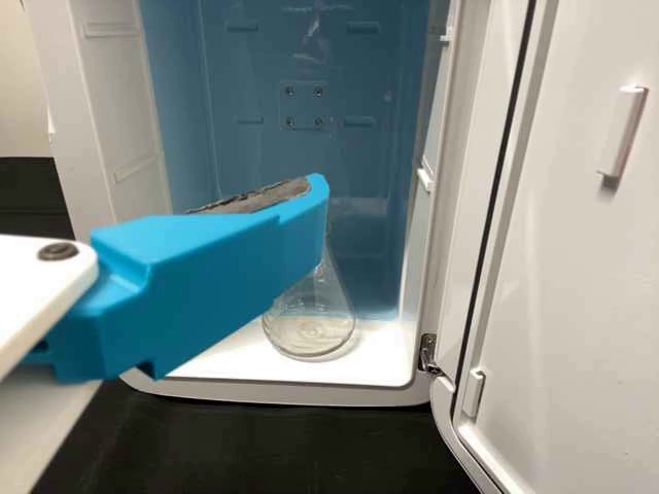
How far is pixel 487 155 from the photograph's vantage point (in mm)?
243

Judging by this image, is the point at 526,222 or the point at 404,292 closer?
the point at 526,222

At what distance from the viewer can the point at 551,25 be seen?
7.97 inches

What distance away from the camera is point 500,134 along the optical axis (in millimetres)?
233

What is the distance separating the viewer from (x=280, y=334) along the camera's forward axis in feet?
1.326

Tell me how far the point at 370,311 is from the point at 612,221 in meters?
0.267

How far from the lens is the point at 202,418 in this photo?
1.170 ft

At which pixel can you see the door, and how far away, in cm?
(577, 258), 20.5 cm

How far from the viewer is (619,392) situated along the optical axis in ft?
0.639

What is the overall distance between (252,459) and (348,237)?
262mm

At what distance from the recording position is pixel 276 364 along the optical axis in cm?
37.2

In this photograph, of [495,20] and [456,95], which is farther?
[456,95]

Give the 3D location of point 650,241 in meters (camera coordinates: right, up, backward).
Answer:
(0.124, 0.003, -0.174)

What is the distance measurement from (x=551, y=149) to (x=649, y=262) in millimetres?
65

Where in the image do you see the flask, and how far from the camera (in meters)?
(310, 322), 0.418 meters

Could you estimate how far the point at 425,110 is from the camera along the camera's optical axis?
316mm

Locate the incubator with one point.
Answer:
[104, 124]

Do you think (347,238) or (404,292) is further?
(347,238)

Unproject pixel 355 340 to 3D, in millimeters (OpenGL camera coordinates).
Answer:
(27, -82, -399)

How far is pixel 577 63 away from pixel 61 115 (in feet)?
0.913
